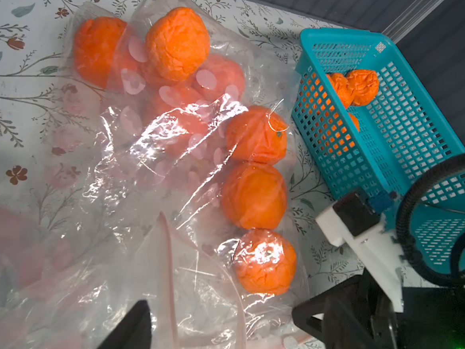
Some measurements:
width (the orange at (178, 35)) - 6 centimeters.
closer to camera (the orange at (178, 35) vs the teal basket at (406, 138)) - The orange.
